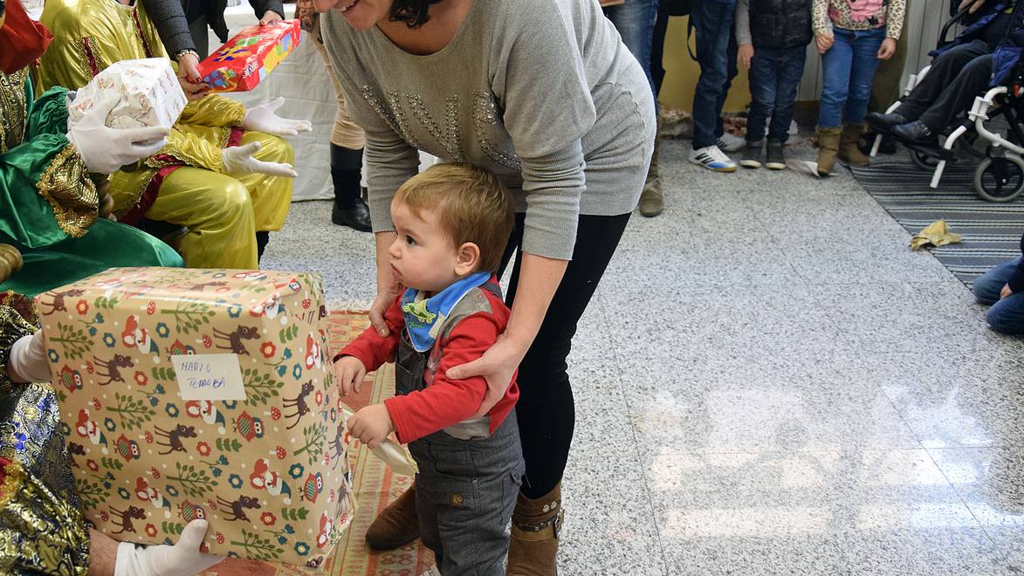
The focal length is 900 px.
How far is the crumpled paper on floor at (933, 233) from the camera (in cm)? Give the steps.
Endpoints: (910, 247), (961, 236)
True size ~ 20.1 cm
Size in the image = sqrt((961 - 910)**2 + (247 - 236)**2) = 52 px
Distance = focal length * true size / size in the image = 900 * 20.1 / 52 = 347.9 cm
